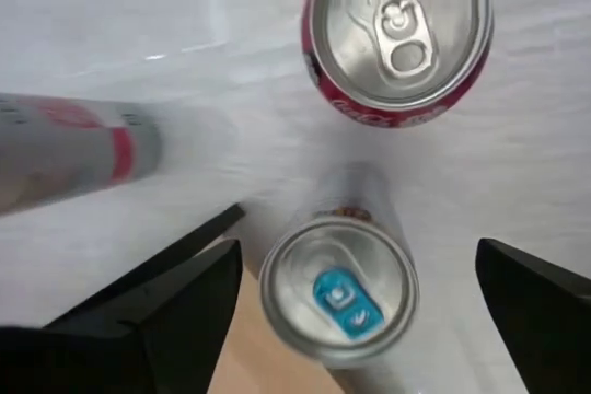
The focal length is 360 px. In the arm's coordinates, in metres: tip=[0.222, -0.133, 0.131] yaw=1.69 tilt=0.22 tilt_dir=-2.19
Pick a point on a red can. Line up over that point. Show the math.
Red can: pixel (397, 44)
Going straight down, the gripper lands at: (365, 253)
Error right in the picture ≈ 0.008 m
Error up in the picture ≈ 0.064 m
Picture right, in the arm's axes = (cos(yaw), sin(yaw)) = (cos(1.69), sin(1.69)) = (-0.119, 0.993)
Picture up, in the arm's axes = (-sin(yaw), cos(yaw)) = (-0.993, -0.119)
Move = error right × picture right + error up × picture up = 0.008 × (-0.119, 0.993) + 0.064 × (-0.993, -0.119) = (-0.065, 0.000) m
Goal = tip + move = (0.222, -0.133) + (-0.065, 0.000) = (0.157, -0.133) m
Length of the move = √((-0.065)² + 0.000²) = 0.065 m
Already lined up (within 0.02 m)? 0.065 ≥ 0.02, so no
